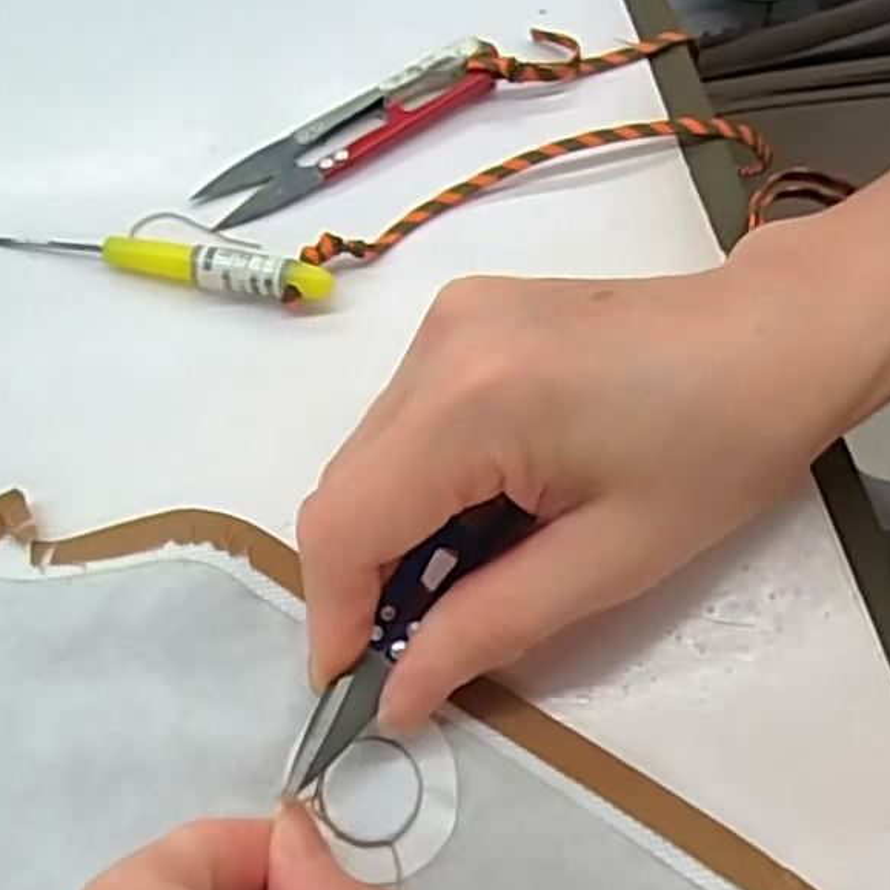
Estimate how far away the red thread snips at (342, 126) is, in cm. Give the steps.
Endpoints: (195, 207), (492, 45)
Actual size ≈ 10.2 cm
Size in the image = sqrt((492 - 195)^2 + (207 - 45)^2) = 338 px
Focal length ≈ 950 px
Distance = focal length * actual size / size in the image = 950 * 10.2 / 338 = 28.7 cm
